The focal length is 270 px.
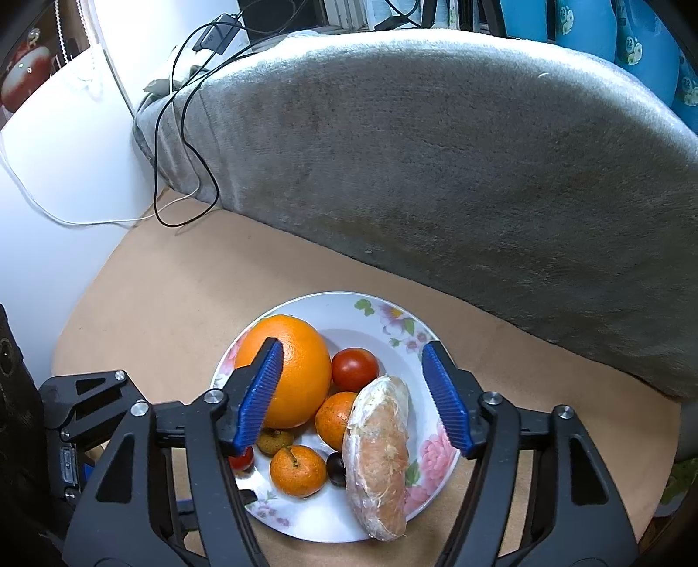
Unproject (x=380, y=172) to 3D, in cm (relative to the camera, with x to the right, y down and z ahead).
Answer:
(1.8, -6.2, 15.3)

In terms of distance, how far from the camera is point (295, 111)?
0.147 m

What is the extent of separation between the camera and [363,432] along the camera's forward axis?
114 millimetres

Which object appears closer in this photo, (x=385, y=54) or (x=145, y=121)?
(x=385, y=54)

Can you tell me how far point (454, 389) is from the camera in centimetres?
7.9

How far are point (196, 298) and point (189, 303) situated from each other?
0.010m

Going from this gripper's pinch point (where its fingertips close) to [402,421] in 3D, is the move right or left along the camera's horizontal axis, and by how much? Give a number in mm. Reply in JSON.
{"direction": "right", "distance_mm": 26}

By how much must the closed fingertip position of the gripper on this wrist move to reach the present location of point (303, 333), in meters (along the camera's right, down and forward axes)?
(-0.030, -0.001, 0.029)

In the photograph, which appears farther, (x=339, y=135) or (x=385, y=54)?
(x=339, y=135)

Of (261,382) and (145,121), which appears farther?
(145,121)

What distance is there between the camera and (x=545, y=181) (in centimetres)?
9.3

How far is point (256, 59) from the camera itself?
137mm

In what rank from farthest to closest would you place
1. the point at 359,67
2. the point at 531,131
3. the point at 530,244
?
the point at 530,244, the point at 359,67, the point at 531,131

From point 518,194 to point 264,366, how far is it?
5.37 inches

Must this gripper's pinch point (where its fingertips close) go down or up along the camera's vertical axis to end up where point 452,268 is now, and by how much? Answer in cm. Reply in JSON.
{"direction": "up", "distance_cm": 4.1}

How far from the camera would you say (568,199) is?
3.56 inches

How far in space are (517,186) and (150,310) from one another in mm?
379

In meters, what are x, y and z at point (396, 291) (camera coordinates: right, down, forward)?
(0.039, 0.014, 0.227)

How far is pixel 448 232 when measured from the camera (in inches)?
6.20

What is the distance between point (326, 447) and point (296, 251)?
190mm

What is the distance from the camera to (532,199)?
0.105 metres

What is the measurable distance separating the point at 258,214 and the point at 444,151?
24.6 cm

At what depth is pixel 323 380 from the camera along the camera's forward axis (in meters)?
0.152

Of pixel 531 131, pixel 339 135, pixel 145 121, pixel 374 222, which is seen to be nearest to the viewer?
pixel 531 131

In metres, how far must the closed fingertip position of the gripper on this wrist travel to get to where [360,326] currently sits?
0.064

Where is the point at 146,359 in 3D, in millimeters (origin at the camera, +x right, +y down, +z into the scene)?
(-229, 94, 227)

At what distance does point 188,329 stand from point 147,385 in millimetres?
83
